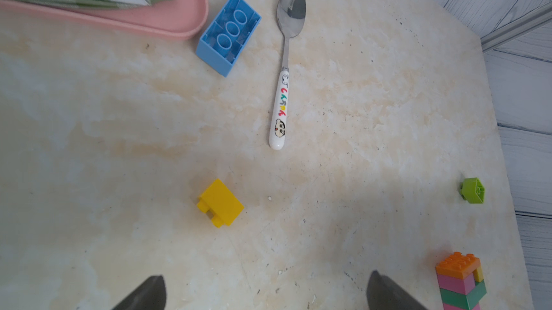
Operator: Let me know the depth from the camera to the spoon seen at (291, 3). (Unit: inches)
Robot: approximately 9.5 in
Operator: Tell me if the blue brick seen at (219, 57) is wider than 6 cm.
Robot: no
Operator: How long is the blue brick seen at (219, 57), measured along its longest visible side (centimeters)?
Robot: approximately 6.7 cm
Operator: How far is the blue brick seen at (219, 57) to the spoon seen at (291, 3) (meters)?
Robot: approximately 0.123 m
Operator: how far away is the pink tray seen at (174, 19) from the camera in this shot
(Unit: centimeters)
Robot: approximately 18.6 cm
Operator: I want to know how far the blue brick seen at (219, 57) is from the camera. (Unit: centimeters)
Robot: approximately 18.1 cm
